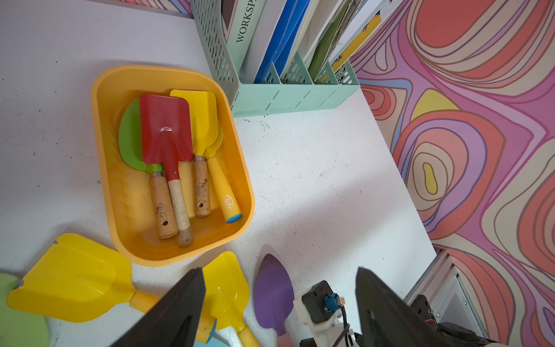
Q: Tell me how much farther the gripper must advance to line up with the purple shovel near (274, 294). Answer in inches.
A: 5.2
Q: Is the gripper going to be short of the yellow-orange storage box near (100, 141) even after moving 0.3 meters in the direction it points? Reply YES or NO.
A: NO.
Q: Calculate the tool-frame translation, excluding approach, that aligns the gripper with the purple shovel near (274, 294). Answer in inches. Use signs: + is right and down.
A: [-0.2, 8.6]
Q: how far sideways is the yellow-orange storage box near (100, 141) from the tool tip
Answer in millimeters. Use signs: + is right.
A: -200
